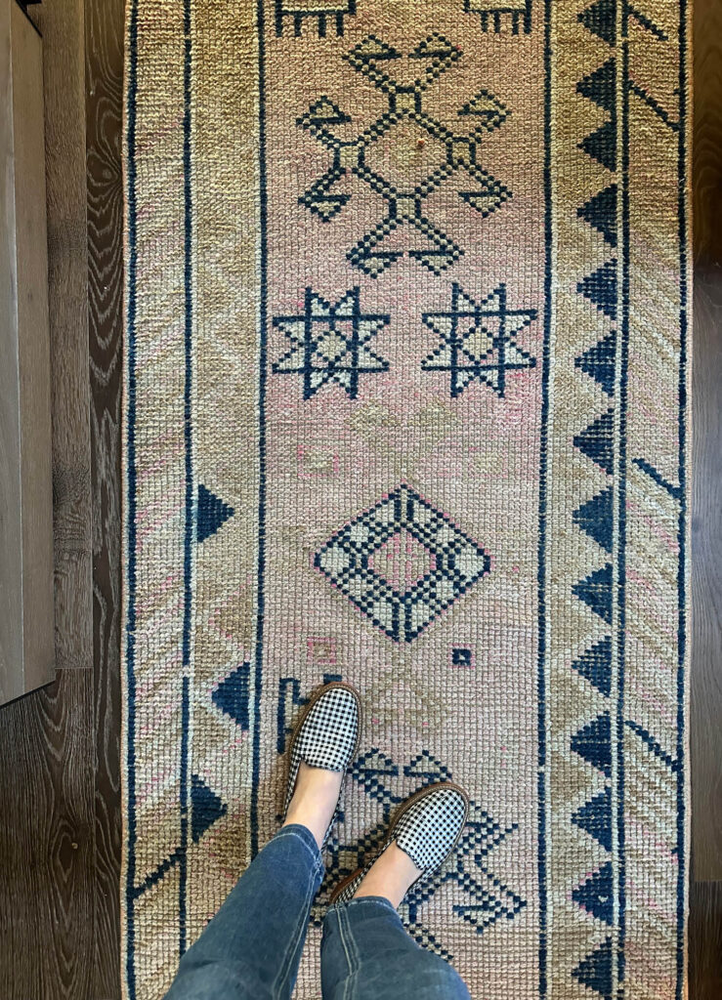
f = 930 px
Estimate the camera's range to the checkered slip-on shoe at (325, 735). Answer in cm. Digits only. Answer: 149.8
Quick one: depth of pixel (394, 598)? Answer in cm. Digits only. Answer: 154.0
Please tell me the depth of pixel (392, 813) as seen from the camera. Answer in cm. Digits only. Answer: 153.6
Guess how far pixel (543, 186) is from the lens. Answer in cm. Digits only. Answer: 153.5
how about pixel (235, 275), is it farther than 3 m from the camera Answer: No.
